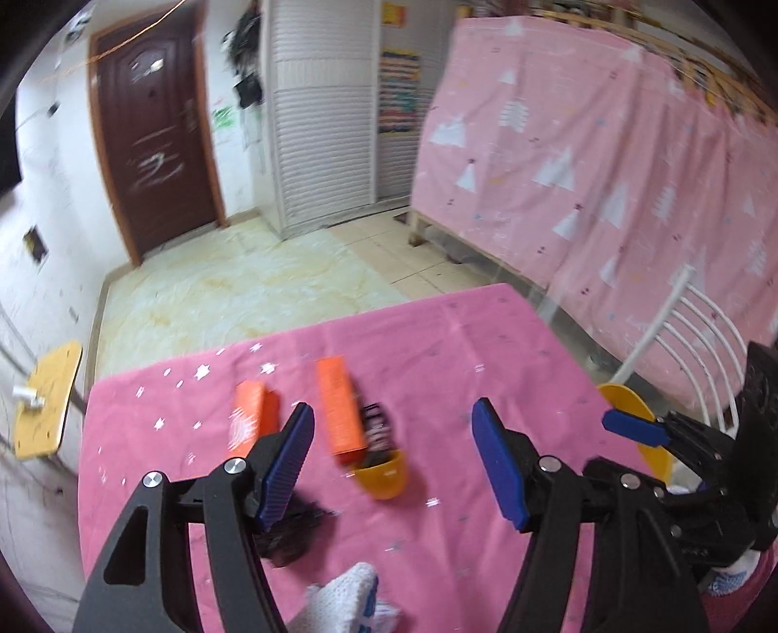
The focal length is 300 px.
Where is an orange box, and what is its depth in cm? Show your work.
Pixel: (341, 412)
Opposite edges: (325, 413), (358, 407)
Size in pixels = √((358 − 325)² + (413 − 407)²) = 34 px
True size ≈ 2.6 cm
Distance from the camera = focal length × true size / size in pixels = 300 × 2.6 / 34 = 22.9 cm
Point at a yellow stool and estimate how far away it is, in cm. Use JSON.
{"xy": [622, 399], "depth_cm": 40.9}
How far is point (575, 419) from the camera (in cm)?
24.6
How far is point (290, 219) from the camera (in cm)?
180.3
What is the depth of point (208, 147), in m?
1.557
